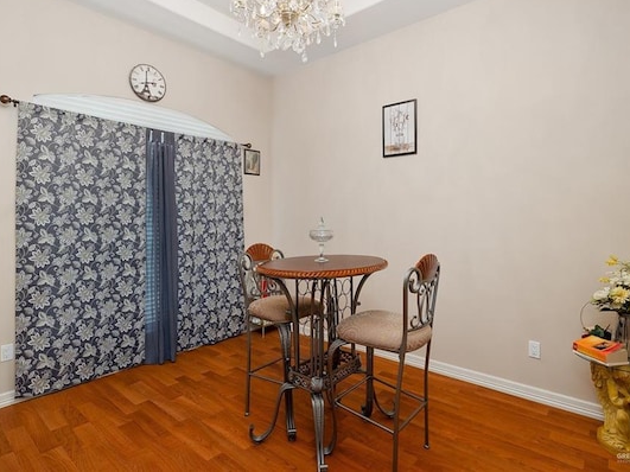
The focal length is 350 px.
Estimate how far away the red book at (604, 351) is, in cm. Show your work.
Endpoints: (572, 343), (628, 358)
True span ≈ 29.8 cm
Apparent span = √((628 - 572)² + (358 - 343)²) = 58 px
Depth = focal length × true span / apparent span = 350 × 29.8 / 58 = 179.8 cm
